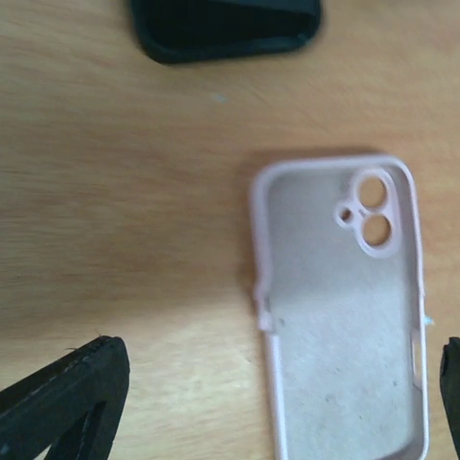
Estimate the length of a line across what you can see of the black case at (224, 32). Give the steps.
Physical size ≈ 6.9 cm
Opposite edges: (136, 32), (316, 32)
Size in the image = 316 − 136 = 180 px
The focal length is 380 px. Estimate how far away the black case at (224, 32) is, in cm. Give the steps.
Distance = focal length × physical size / size in the image = 380 × 6.9 / 180 = 14.6 cm
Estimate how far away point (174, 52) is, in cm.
13.5
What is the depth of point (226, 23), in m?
0.140
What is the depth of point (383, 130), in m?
0.178
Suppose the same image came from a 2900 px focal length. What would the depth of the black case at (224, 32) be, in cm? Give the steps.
Distance = focal length × physical size / size in the image = 2900 × 6.9 / 180 = 111.2 cm
